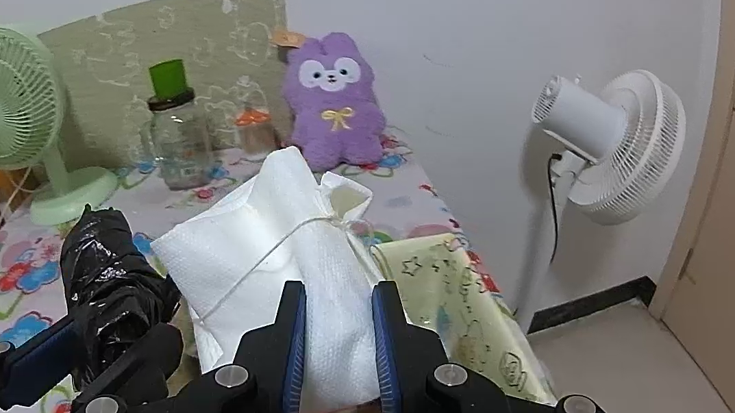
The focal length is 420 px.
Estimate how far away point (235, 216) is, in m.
0.140
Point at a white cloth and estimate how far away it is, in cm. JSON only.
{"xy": [233, 258], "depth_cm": 13.1}
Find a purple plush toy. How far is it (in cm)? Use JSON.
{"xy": [328, 79], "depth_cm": 60.4}
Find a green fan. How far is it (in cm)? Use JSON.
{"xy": [1, 91], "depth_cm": 41.0}
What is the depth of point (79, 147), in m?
0.693
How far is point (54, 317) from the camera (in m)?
0.374
